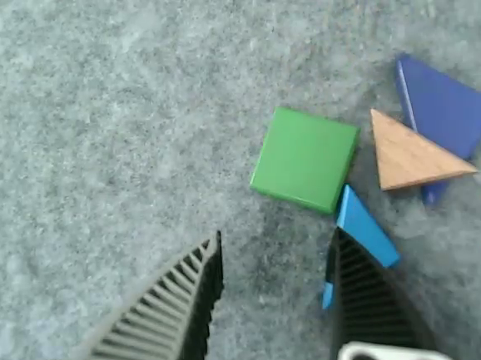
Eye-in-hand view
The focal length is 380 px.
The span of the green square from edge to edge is 3 centimeters.
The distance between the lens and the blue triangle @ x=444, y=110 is 14 centimeters.
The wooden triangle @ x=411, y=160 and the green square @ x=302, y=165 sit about 4 centimeters from each other.
